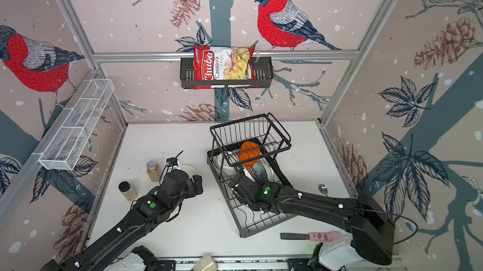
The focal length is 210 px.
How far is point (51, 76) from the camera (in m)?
0.742
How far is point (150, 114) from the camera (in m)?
1.235
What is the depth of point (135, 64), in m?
1.003
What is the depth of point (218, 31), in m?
0.905
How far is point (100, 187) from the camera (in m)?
1.022
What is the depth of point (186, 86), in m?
0.939
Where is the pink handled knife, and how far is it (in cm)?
(322, 236), 79.9 cm
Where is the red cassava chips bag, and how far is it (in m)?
(209, 62), 0.878 m
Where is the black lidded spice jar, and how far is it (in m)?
(124, 186), 0.865 m
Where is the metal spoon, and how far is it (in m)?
(323, 188), 0.945 m
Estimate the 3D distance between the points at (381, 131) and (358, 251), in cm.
58.3
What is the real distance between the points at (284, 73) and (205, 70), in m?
0.416
